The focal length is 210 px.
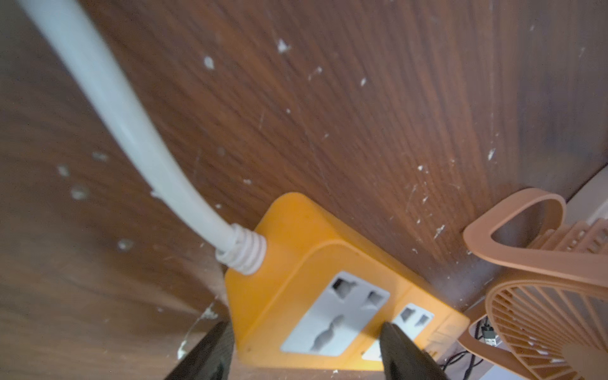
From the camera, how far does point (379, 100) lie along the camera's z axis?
0.265 feet

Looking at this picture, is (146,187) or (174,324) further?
(174,324)

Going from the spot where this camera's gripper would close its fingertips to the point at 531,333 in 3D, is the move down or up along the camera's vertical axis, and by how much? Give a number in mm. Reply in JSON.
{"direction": "down", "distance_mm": 39}

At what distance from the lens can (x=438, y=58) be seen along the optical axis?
84mm

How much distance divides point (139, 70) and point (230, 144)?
2.6 centimetres

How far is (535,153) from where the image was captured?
5.61 inches

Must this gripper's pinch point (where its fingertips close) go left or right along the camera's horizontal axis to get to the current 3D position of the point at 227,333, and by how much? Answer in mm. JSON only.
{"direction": "left", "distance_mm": 31}

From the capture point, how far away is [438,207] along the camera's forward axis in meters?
0.125

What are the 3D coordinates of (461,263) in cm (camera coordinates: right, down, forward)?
(12.5, 4.4, 16.9)

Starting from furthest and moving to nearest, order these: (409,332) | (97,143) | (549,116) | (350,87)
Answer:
1. (549,116)
2. (409,332)
3. (350,87)
4. (97,143)

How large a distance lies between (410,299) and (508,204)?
11.4 cm

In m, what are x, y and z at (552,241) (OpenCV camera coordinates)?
(0.181, 0.026, 0.154)

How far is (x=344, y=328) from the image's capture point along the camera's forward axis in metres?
0.079

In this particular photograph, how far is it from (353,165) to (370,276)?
0.041m

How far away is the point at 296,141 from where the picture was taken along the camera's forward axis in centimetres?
7.5

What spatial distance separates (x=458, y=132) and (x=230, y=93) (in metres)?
0.107

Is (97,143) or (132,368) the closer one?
(97,143)

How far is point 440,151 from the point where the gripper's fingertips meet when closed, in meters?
0.101

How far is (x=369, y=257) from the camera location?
0.231 ft

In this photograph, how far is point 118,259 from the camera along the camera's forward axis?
6.4cm

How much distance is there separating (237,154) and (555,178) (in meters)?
0.248

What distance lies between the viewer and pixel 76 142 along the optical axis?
49 millimetres

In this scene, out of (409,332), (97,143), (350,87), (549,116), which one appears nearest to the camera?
(97,143)

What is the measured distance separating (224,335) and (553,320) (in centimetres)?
20.3

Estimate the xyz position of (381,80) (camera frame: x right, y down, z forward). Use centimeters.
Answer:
(2.8, -4.2, 7.8)

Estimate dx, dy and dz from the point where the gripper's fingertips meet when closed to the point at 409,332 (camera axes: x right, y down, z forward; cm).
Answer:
(5.3, 0.9, 1.1)

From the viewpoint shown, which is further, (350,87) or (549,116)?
(549,116)
